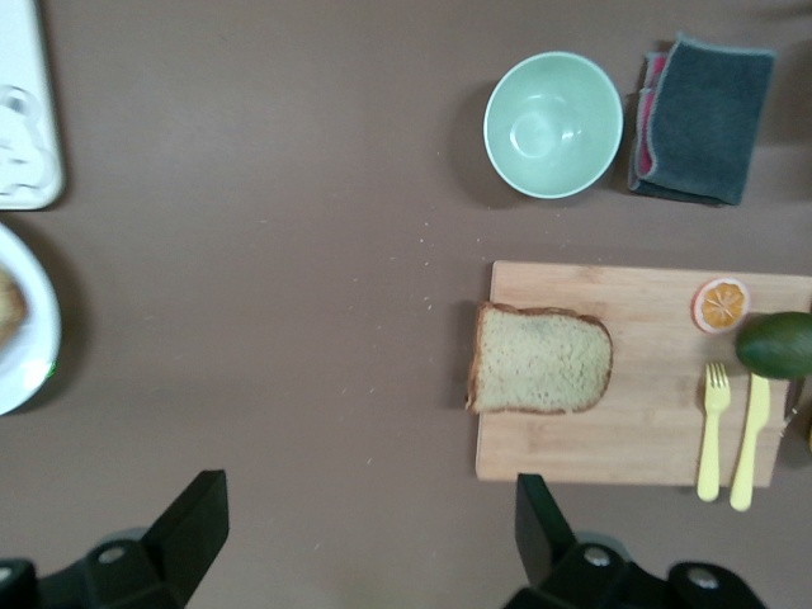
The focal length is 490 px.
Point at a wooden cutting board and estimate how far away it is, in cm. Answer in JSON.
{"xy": [641, 434], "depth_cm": 52.8}
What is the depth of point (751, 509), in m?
0.560
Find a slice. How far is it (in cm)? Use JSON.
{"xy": [542, 360], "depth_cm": 49.3}
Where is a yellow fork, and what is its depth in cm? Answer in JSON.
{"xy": [717, 386], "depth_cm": 50.7}
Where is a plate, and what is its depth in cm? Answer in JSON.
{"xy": [29, 354], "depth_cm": 48.4}
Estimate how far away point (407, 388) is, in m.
0.527
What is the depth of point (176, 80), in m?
0.459
